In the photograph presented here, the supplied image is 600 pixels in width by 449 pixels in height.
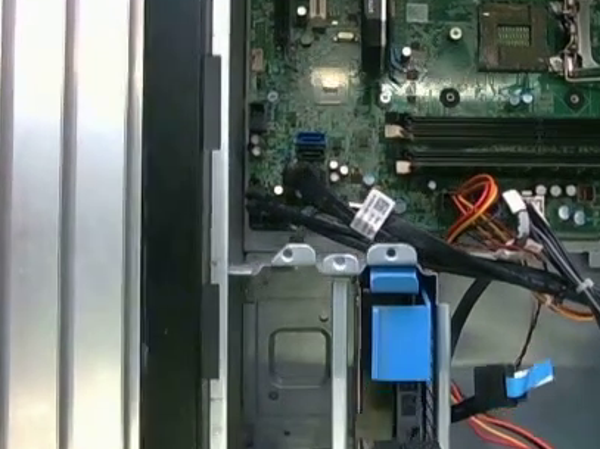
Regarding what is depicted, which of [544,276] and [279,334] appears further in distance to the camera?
[279,334]

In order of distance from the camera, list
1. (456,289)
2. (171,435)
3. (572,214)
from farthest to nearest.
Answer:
1. (456,289)
2. (572,214)
3. (171,435)

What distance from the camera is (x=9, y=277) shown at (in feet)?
1.26

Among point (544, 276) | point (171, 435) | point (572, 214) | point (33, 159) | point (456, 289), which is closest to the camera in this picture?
point (171, 435)

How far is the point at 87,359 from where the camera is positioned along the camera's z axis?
376mm

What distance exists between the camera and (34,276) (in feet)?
1.25

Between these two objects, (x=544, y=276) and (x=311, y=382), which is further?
(x=311, y=382)

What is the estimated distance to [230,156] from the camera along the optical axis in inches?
8.04

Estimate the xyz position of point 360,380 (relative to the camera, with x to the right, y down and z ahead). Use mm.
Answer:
(22, 56, 206)

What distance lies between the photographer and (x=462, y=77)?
0.34m

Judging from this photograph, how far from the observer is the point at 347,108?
0.35 metres

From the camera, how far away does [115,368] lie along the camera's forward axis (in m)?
0.37

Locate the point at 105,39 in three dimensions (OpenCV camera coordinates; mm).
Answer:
(-121, -116, 385)

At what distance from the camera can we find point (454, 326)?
309mm

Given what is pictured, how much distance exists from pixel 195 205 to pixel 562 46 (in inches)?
10.24

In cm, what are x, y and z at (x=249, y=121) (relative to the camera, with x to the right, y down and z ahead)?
(-2.8, -6.0, 34.7)

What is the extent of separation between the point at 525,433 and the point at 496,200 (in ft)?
0.36

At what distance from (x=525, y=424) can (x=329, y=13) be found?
10.94 inches

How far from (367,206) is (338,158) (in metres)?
0.08

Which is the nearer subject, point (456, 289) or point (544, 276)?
point (544, 276)

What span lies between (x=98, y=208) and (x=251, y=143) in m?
0.11

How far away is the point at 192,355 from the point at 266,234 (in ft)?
0.56

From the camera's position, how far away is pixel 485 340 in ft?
1.15
